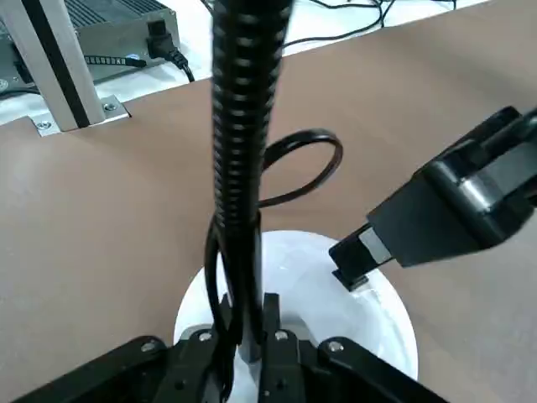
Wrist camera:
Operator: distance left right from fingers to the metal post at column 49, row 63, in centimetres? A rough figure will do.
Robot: 17 centimetres to the left
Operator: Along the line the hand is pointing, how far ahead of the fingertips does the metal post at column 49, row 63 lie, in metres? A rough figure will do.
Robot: 0.12 metres
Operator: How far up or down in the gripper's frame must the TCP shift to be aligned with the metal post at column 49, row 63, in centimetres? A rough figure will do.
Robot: 15 centimetres up
